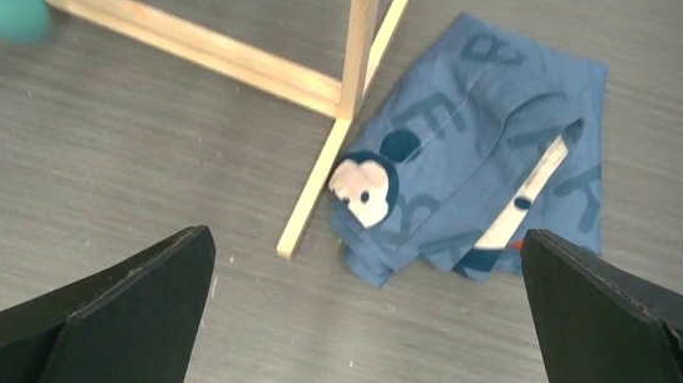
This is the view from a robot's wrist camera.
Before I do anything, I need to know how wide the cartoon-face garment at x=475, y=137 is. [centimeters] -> 21.8 cm
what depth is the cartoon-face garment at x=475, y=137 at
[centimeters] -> 44.9 cm
